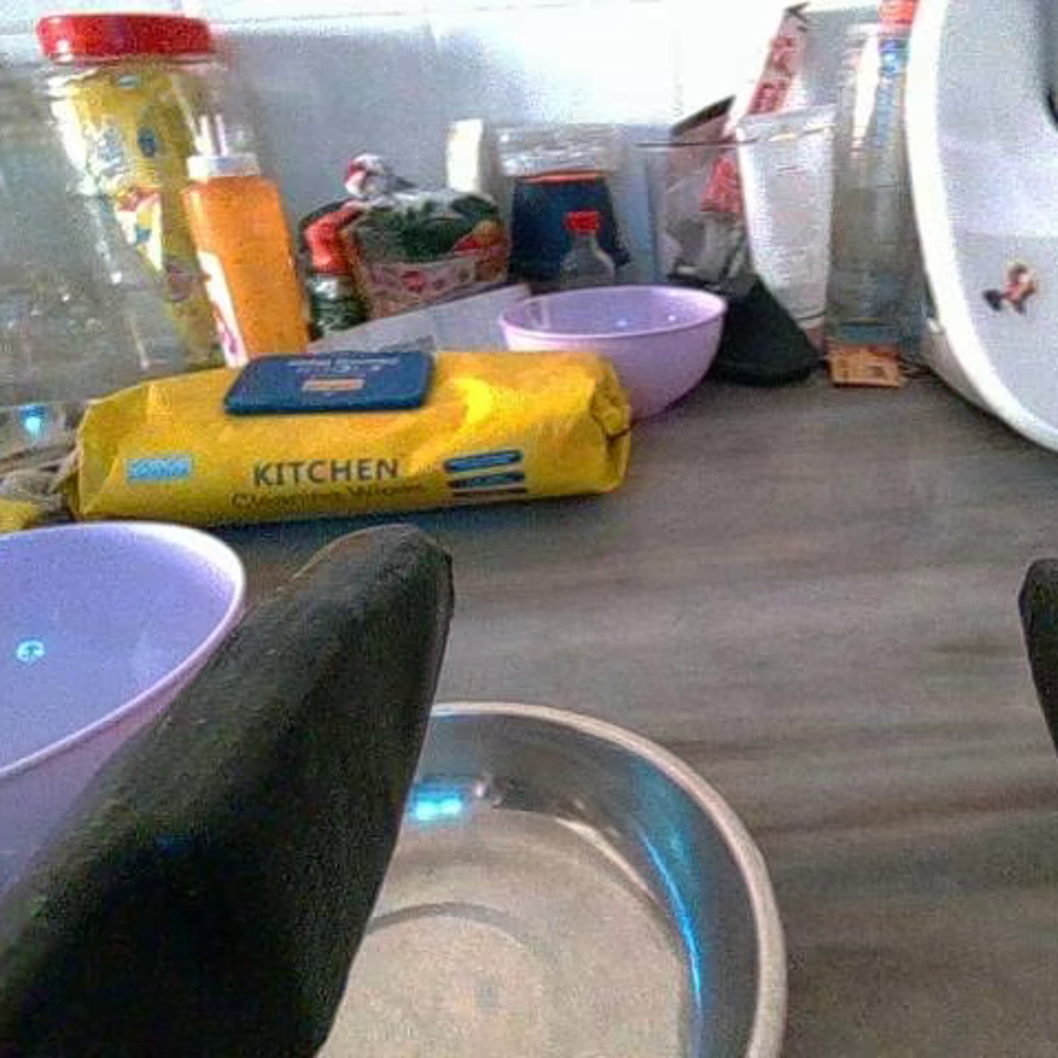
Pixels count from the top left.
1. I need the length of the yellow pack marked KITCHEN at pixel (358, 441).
238 mm.
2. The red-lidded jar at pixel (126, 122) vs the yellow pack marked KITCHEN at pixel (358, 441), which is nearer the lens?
The yellow pack marked KITCHEN.
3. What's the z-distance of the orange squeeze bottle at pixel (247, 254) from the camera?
511 mm.
